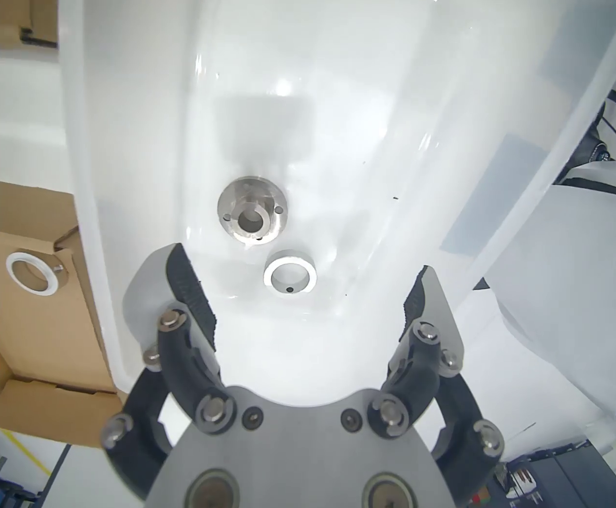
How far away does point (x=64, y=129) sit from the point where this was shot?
roughly 14.8cm

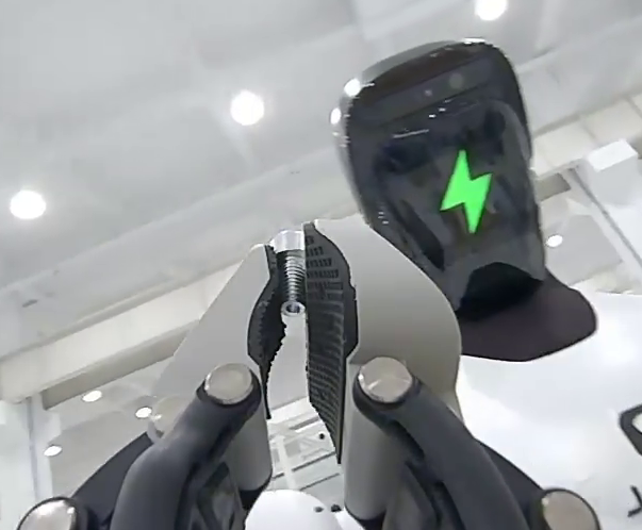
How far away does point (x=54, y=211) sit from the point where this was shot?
roughly 436.1cm

